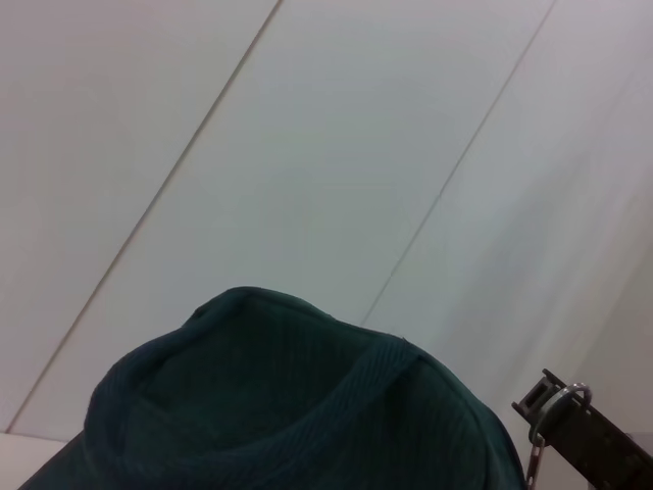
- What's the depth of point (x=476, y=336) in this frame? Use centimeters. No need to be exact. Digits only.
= 107
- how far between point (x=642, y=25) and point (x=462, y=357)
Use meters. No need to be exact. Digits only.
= 0.63
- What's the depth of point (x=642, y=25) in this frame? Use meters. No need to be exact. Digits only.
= 1.04
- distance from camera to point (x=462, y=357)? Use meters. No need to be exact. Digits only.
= 1.06
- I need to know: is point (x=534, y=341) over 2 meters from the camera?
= no
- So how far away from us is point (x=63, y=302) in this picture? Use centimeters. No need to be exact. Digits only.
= 47
